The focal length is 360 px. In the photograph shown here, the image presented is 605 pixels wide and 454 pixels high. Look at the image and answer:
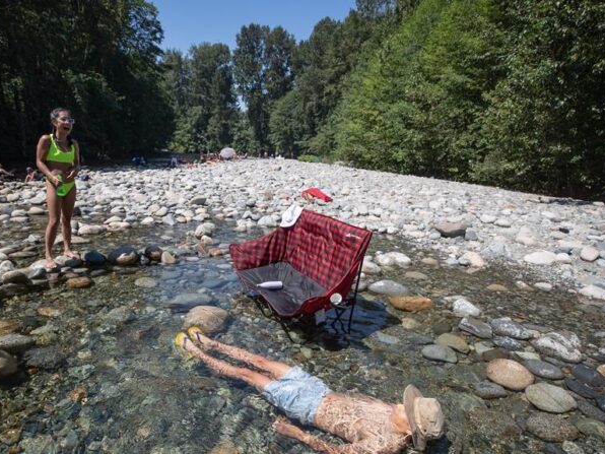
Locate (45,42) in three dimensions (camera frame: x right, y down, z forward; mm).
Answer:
(-18049, -12970, 23230)

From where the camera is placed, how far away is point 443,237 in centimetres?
888

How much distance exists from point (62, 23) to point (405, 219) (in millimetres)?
30678

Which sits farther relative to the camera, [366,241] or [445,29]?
[445,29]

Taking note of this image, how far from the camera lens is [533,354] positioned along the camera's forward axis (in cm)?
424

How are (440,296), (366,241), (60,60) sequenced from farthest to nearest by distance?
(60,60) > (440,296) > (366,241)

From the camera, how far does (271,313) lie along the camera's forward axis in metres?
4.74

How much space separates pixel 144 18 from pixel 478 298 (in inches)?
1868

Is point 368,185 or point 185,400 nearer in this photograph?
point 185,400

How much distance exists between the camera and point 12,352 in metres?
3.26

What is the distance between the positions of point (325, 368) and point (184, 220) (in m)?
7.14

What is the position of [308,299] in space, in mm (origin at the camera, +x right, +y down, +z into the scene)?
(50, 827, 4114)

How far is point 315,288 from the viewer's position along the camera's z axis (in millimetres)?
4705

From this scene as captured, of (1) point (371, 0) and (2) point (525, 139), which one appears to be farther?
(1) point (371, 0)

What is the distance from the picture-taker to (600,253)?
732cm

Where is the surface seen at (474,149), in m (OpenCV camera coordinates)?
(9.06, -4.12, 20.04)

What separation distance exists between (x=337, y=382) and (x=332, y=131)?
45349 millimetres

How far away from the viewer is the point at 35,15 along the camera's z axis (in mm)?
21924

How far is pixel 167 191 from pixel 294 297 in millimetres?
10318

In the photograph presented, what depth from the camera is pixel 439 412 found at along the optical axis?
2474 millimetres

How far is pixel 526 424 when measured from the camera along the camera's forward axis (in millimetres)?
3164

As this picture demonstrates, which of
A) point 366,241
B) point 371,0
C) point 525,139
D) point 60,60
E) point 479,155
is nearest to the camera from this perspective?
point 366,241

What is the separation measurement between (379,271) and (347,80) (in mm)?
43337
